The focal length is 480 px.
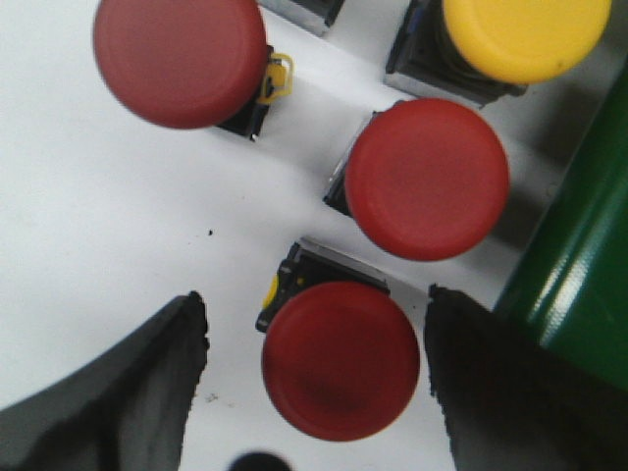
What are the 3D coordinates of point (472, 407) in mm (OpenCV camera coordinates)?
(31, 39, 97)

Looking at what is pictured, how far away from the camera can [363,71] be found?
182 millimetres

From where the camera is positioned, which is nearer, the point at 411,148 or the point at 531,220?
the point at 411,148

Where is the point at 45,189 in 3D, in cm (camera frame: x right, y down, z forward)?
(-10.0, -0.9, 18.1)

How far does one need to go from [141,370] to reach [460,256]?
0.453ft

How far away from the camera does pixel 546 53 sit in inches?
4.30

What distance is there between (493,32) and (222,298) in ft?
0.43

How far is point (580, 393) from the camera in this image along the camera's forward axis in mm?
72

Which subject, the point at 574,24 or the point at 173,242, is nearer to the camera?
the point at 574,24

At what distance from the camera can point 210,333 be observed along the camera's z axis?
7.42 inches

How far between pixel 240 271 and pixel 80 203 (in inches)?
2.55

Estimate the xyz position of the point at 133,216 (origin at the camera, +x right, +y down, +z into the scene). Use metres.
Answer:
(-0.069, 0.001, 0.183)

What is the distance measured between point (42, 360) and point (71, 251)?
44 mm

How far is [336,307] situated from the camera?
11.3 centimetres

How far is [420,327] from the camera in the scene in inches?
7.58

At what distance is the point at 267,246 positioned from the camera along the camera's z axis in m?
0.19

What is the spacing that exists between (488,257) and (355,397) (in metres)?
0.10

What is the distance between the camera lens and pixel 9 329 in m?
0.18

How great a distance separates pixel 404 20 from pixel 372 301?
104 millimetres

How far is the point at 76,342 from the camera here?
18.6cm

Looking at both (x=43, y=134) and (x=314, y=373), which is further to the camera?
(x=43, y=134)
